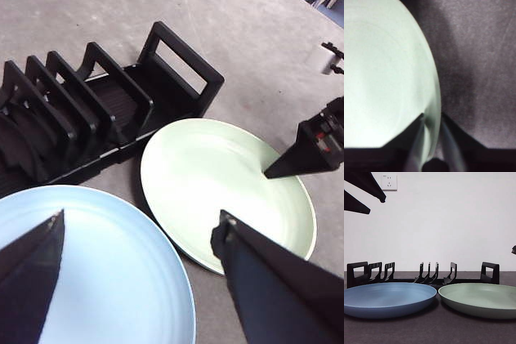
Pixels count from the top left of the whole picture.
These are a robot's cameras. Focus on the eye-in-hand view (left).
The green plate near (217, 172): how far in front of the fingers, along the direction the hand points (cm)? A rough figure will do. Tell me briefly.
The green plate near (217, 172) is 29 cm ahead.
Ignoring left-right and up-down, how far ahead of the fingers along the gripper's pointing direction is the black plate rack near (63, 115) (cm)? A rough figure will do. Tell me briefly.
Something like 22 cm.
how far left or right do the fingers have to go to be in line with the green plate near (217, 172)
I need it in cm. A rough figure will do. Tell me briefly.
That's 9 cm to the right.
